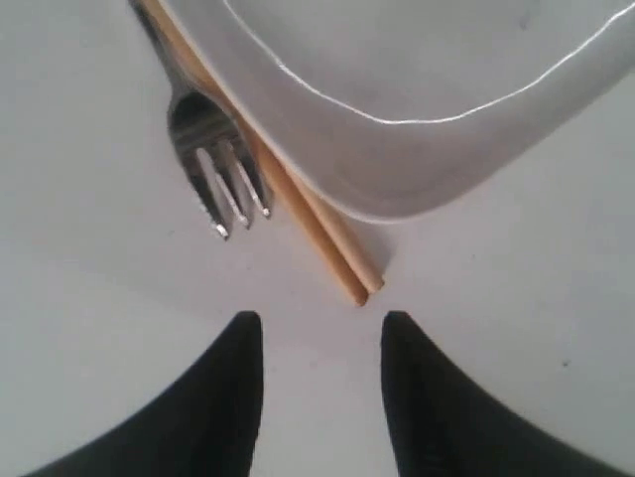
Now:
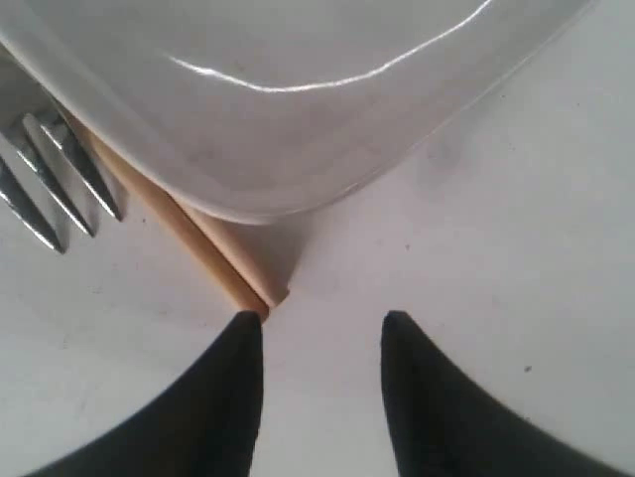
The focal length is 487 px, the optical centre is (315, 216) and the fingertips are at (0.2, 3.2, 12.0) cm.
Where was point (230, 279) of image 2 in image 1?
[342, 269]
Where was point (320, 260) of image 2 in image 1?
[409, 260]
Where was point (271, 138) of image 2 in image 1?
[384, 160]
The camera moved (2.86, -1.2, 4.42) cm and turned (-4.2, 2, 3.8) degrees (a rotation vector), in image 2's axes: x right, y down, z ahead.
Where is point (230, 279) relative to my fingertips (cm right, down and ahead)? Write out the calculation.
Same point in image 1: (342, 269)
Lens distortion: small
Without the rotation = (342, 269) rotated by (4.2, -2, -3.8) degrees = (327, 232)
Disparity in x = 327 − 230 = 97 px
Pixels from centre = 327 − 315 = 12 px
Depth = (focal length × move right − pixels from centre × move ahead) ÷ disparity = (487 × 2.86 − 12 × 4.42) ÷ 97 = (1392.82 − 53.04) ÷ 97 = 1339.78 ÷ 97 = 13.8 cm
Right of the camera = (x − centre x) × depth ÷ focal length = (230 − 315) × 13.8 ÷ 487 = -2.4 cm
Down from the camera = (y − centre y) × depth ÷ focal length = (279 − 216) × 13.8 ÷ 487 = 1.8 cm
Offset = (right, down, depth) − fingertips = (-2.4, 1.8, 13.8) − (0.2, 3.2, 12.0) = (-2.6, -1.4, 1.8) cm
Would closing now pinch that exact spot? no
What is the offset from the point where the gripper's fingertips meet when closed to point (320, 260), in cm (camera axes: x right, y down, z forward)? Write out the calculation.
Same point in image 1: (409, 260)
Lens distortion: small
Without the rotation = (409, 260) rotated by (4.2, -2, -3.8) degrees = (393, 218)
Disparity in x = 393 − 320 = 73 px
Pixels from centre = 393 − 315 = 78 px
Depth = (focal length × move right − pixels from centre × move ahead) ÷ disparity = (487 × 2.86 − 78 × 4.42) ÷ 73 = (1392.82 − 344.76) ÷ 73 = 1048.06 ÷ 73 = 14.4 cm
Right of the camera = (x − centre x) × depth ÷ focal length = (320 − 315) × 14.4 ÷ 487 = 0.1 cm
Down from the camera = (y − centre y) × depth ÷ focal length = (260 − 216) × 14.4 ÷ 487 = 1.3 cm
Offset = (right, down, depth) − fingertips = (0.1, 1.3, 14.4) − (0.2, 3.2, 12.0) = (-0.1, -1.9, 2.4) cm
Would closing now pinch that exact spot? no
